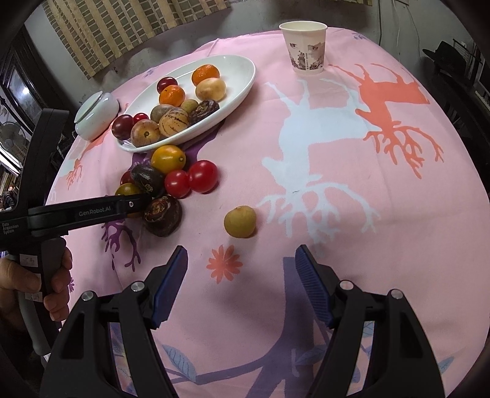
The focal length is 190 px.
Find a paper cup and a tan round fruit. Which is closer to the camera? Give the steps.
Paper cup: pixel (310, 49), depth ≈ 19.1 cm
Tan round fruit: pixel (240, 221), depth ≈ 14.7 cm
Depths: 14.7 < 19.1
Closer: tan round fruit
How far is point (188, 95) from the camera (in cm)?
28.7
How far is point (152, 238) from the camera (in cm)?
18.4
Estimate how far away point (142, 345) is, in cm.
4.1
